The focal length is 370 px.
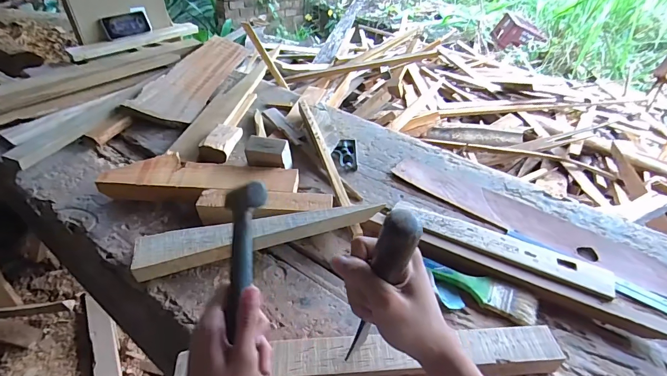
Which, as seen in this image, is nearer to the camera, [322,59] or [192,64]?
[192,64]

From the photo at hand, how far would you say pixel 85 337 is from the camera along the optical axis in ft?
3.781

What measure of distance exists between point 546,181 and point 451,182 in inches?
36.13

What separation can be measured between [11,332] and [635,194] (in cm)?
218.0

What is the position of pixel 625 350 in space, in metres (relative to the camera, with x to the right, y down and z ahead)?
(0.392, 0.218, 0.501)

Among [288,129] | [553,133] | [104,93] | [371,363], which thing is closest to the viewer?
[371,363]

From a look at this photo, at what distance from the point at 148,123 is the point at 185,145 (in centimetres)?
16.6

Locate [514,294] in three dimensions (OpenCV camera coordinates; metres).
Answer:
(0.265, 0.156, 0.546)

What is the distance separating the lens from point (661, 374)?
478 mm

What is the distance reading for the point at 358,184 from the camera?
0.758 m

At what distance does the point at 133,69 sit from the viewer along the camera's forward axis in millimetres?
1093

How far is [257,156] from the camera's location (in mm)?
713

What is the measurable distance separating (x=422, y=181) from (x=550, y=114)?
1480 millimetres

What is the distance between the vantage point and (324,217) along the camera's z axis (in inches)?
23.33

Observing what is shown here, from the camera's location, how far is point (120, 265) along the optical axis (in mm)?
573

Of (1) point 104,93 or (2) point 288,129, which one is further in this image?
(1) point 104,93

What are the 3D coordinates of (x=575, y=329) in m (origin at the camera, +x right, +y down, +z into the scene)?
(0.341, 0.199, 0.525)

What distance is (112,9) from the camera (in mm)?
1197

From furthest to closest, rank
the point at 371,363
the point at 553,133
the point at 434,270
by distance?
1. the point at 553,133
2. the point at 434,270
3. the point at 371,363

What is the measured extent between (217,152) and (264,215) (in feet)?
0.759

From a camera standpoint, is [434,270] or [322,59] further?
[322,59]

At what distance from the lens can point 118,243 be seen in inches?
23.97

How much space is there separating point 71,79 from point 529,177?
1.602 metres
